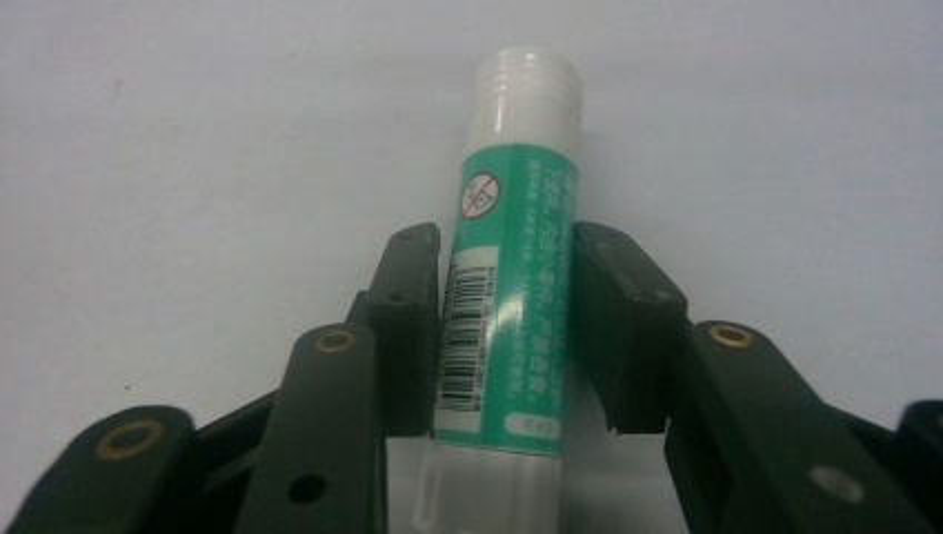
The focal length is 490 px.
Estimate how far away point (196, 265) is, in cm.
11.8
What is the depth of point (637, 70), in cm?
13.7
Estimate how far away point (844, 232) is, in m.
0.12
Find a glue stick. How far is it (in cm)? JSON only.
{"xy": [490, 479], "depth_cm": 7.5}
